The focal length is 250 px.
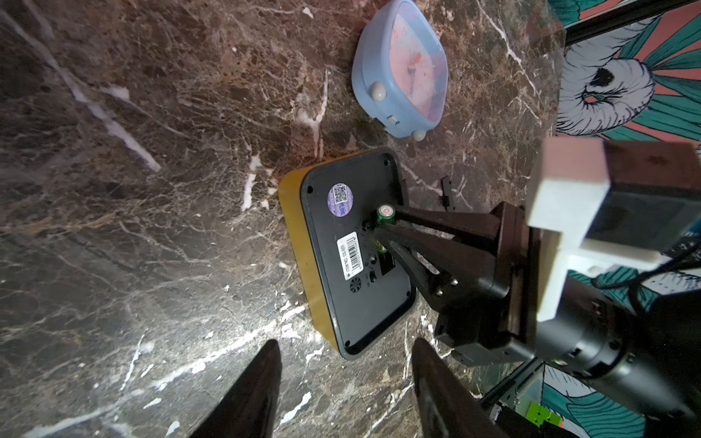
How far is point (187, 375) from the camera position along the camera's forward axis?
164mm

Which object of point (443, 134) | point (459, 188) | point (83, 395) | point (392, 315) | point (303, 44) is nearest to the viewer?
point (83, 395)

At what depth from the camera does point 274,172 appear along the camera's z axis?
0.189 meters

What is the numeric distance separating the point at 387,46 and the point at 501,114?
1.046ft

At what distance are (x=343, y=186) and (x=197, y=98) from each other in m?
0.108

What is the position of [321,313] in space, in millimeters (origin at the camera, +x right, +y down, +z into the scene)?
(-18, 74, 193)

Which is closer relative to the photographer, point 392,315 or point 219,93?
point 219,93

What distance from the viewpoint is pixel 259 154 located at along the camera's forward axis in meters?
0.181

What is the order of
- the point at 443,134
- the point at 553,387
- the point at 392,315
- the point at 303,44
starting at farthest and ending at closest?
the point at 553,387, the point at 443,134, the point at 392,315, the point at 303,44

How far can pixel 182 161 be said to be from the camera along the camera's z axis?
154 millimetres

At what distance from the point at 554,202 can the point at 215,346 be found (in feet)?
0.697

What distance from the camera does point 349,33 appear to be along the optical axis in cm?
21.9

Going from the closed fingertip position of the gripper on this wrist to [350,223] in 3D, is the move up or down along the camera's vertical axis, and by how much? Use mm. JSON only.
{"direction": "up", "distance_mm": 42}

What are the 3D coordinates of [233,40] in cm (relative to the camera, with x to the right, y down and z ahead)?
(-7.5, -10.9, 16.6)

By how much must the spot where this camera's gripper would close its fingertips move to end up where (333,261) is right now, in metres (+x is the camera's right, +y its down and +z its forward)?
(-0.008, -0.016, 0.088)

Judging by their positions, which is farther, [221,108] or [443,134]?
[443,134]

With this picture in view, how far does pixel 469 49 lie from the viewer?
336 mm

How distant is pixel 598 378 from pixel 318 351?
0.642 feet

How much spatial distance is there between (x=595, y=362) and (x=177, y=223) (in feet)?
0.876

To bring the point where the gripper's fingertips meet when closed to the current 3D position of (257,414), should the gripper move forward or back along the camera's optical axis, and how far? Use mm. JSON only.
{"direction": "back", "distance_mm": 23}

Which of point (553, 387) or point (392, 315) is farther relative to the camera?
point (553, 387)

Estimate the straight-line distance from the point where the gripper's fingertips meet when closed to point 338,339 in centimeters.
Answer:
9.8

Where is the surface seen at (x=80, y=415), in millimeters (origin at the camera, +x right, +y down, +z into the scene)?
(-146, 105, 135)

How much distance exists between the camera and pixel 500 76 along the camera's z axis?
39.3 cm

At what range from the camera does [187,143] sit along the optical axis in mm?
155

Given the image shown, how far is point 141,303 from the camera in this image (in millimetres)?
147
